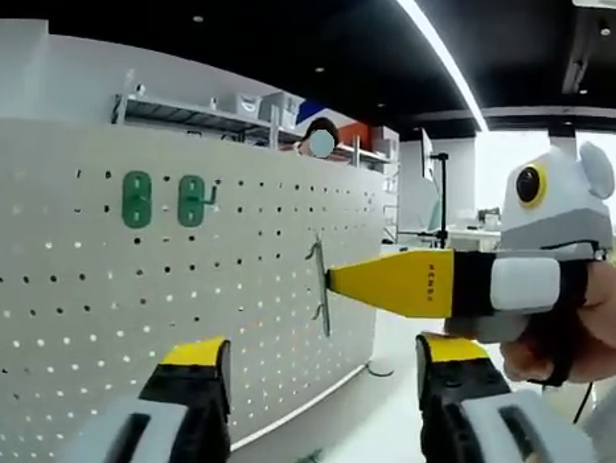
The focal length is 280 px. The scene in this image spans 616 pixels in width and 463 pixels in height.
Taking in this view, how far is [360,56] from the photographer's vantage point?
274.8 centimetres

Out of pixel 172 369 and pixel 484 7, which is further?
pixel 484 7

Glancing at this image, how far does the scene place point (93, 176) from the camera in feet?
0.530

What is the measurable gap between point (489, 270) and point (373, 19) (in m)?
2.882

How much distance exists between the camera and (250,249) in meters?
0.283

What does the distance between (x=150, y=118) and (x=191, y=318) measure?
2574 millimetres

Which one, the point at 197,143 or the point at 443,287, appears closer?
the point at 443,287

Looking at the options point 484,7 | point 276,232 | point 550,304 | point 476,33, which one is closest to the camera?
point 550,304

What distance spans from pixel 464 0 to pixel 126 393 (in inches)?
122.40

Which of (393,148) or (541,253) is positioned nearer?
(541,253)

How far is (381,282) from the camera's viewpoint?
0.105 m

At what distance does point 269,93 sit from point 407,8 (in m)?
2.100

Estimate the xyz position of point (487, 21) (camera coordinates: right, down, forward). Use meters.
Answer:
(1.836, -2.123, 1.815)

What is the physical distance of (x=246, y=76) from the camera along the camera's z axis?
9.745 ft

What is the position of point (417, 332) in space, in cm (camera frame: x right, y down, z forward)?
(26.9, 25.9, 63.4)

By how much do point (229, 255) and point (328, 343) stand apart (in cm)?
22.6

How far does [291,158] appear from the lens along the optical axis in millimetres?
311

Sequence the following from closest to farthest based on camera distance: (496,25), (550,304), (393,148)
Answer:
(550,304)
(496,25)
(393,148)

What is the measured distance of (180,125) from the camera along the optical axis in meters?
2.448

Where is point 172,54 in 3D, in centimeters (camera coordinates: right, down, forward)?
(-144.4, -179.0, 223.4)

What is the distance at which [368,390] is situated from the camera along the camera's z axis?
0.422 m

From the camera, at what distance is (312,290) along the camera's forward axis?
361 mm

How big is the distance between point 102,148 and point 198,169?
0.090 metres
